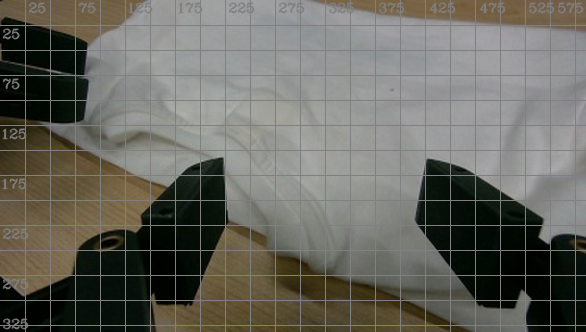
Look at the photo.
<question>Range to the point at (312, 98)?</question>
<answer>0.189 m.</answer>
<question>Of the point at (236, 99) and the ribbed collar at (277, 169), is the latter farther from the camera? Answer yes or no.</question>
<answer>No.</answer>
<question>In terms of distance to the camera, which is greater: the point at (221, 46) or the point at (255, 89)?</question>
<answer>The point at (221, 46).</answer>
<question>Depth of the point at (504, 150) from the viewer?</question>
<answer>0.151 m.</answer>
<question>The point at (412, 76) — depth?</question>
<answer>0.197 m.</answer>
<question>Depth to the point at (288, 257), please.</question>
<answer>0.124 m.</answer>
